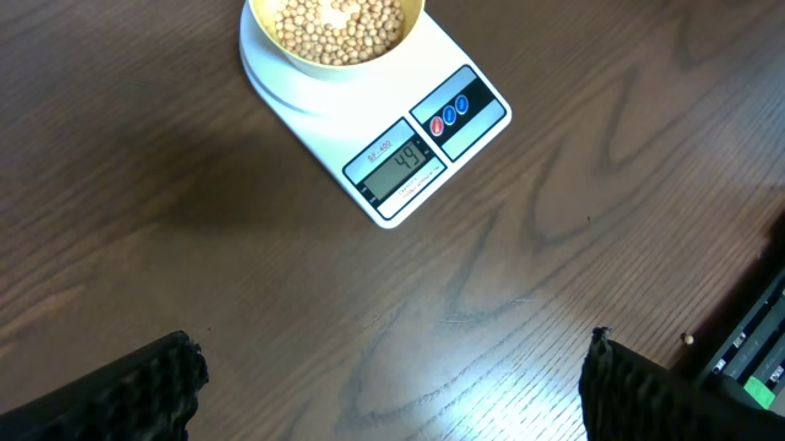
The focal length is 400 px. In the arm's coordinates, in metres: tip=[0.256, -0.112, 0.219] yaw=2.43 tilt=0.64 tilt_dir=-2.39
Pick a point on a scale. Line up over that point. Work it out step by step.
Scale: at (394, 128)
Where the gripper would land: (371, 314)
Error right in the image ≈ 0.015 m
Error up in the image ≈ 0.148 m
Image right, in the arm's axes = (cos(yaw), sin(yaw)) = (cos(2.43), sin(2.43)) = (-0.757, 0.653)
Image up, in the arm's axes = (-sin(yaw), cos(yaw)) = (-0.653, -0.757)
Move = error right · image right + error up · image up = 0.015 · (-0.757, 0.653) + 0.148 · (-0.653, -0.757) = (-0.108, -0.102) m
Target = tip + move = (0.256, -0.112) + (-0.108, -0.102) = (0.148, -0.214) m
Length of the move = √((-0.108)² + (-0.102)²) = 0.149 m
Lined up before moving (within 0.02 m)? 0.149 ≥ 0.02, so no
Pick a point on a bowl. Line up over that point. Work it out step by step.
Bowl: at (314, 69)
Where the gripper would land: (371, 314)
Error right in the image ≈ -0.044 m
Error up in the image ≈ 0.164 m
Image right, in the arm's axes = (cos(yaw), sin(yaw)) = (cos(2.43), sin(2.43)) = (-0.757, 0.653)
Image up, in the arm's axes = (-sin(yaw), cos(yaw)) = (-0.653, -0.757)
Move = error right · image right + error up · image up = -0.044 · (-0.757, 0.653) + 0.164 · (-0.653, -0.757) = (-0.074, -0.153) m
Target = tip + move = (0.256, -0.112) + (-0.074, -0.153) = (0.182, -0.265) m
Length of the move = √((-0.074)² + (-0.153)²) = 0.170 m
Lined up before moving (within 0.02 m)? 0.170 ≥ 0.02, so no
